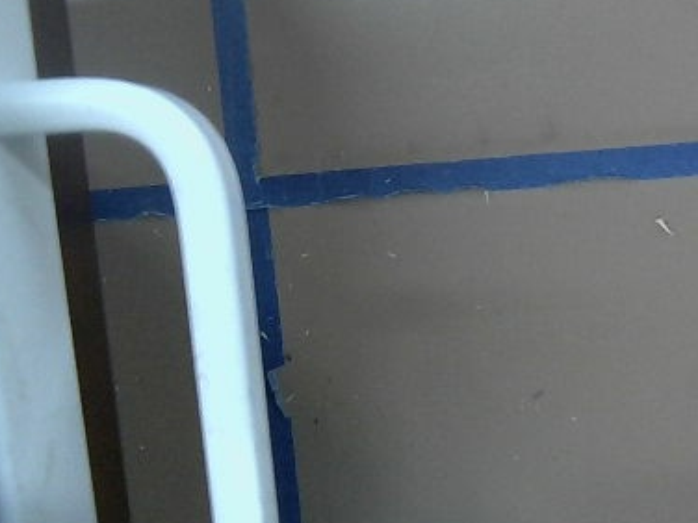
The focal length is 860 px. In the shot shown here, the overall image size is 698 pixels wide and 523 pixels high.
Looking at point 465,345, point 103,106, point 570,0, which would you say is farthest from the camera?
point 465,345

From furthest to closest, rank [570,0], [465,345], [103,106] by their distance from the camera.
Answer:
[465,345] → [570,0] → [103,106]

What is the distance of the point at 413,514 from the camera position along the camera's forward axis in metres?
0.270

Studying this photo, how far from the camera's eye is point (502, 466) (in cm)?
26.3

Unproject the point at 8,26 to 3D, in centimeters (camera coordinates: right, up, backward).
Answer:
(-5.1, 3.6, -13.5)

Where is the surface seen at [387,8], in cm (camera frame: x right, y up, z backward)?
(1.1, 7.4, -24.9)

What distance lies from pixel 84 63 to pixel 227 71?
0.145ft

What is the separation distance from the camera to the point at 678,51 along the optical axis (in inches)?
9.29

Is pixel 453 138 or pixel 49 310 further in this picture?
pixel 453 138

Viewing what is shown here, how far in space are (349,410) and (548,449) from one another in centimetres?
6.2

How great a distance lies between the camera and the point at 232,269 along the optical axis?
0.122 m

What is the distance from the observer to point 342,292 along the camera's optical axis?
264 millimetres

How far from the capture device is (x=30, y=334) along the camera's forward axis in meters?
0.134

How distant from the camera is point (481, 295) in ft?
0.841

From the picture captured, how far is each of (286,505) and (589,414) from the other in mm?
99

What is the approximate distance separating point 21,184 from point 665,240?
0.179m

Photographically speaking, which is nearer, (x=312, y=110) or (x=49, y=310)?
(x=49, y=310)

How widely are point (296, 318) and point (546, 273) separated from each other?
0.253ft

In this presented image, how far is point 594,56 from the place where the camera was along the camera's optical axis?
0.788ft

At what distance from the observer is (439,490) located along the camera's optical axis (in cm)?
26.8

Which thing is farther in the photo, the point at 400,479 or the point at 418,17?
the point at 400,479

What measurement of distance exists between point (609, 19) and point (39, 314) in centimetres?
17.6

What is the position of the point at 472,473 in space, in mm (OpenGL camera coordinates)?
(38, -65, -265)
